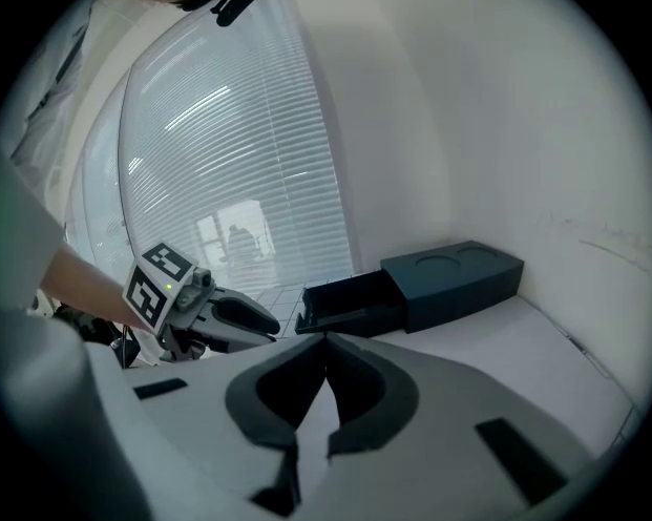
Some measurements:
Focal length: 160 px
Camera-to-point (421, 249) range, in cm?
41.0

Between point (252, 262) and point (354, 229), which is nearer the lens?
point (354, 229)

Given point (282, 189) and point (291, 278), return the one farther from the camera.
point (291, 278)

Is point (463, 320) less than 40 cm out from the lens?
Yes.

